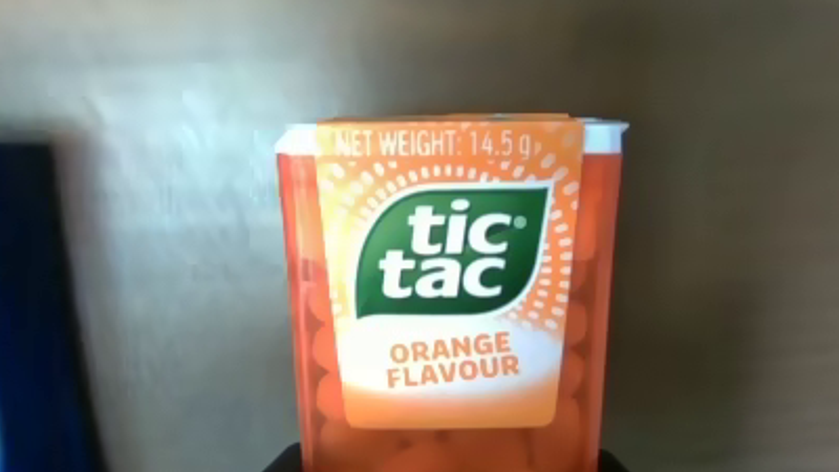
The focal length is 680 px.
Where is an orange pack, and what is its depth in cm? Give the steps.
Location: (447, 208)
Endpoints: (296, 366), (603, 366)
Apparent size = 603 - 296 = 307 px
Real size ≈ 3.5 cm
Depth = focal length * real size / apparent size = 680 * 3.5 / 307 = 7.8 cm
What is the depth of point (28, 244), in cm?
11.6
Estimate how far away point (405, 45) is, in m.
0.120
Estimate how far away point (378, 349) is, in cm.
7.5
